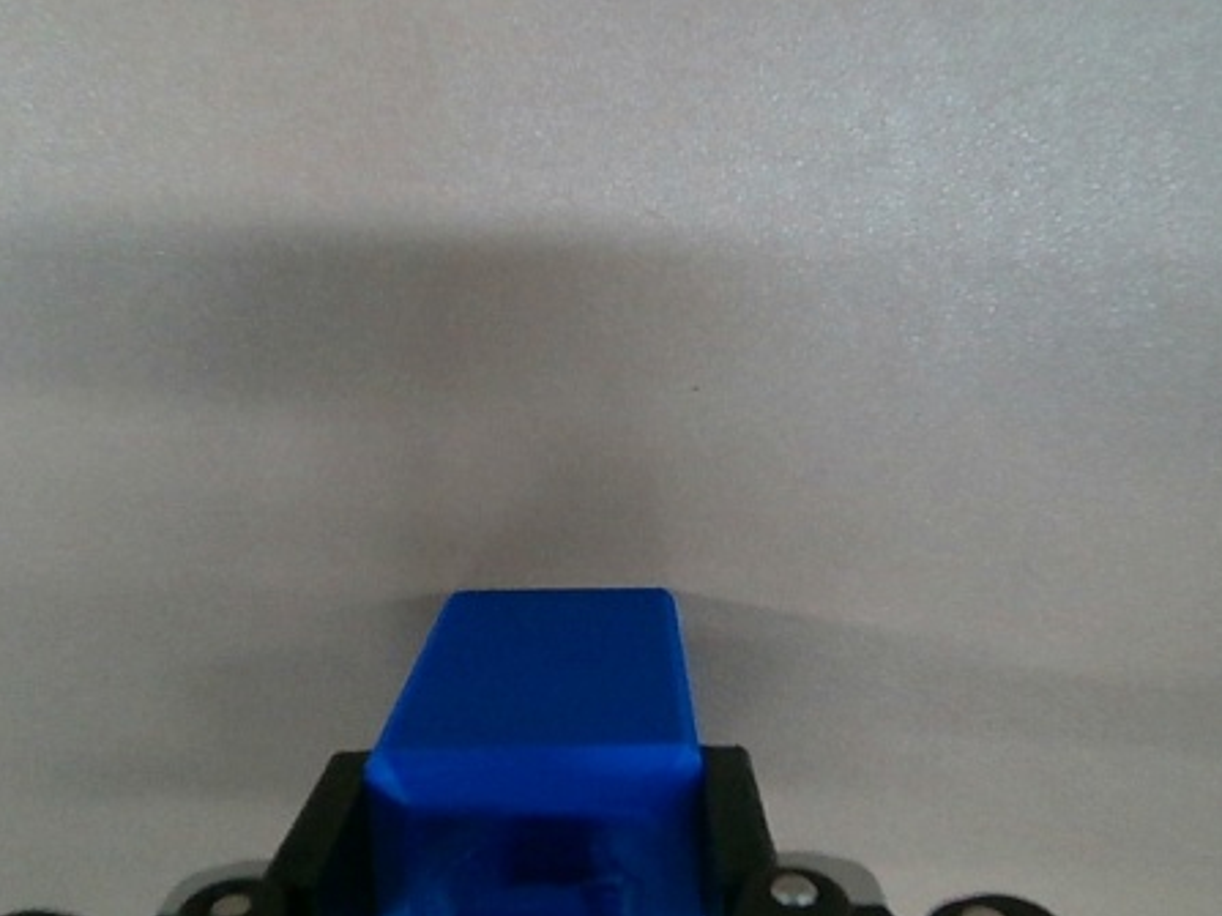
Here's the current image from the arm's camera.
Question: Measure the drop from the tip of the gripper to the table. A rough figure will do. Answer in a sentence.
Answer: The drop is 6 centimeters.

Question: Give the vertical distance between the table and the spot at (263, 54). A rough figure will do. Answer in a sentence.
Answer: Its height is 0 centimeters.

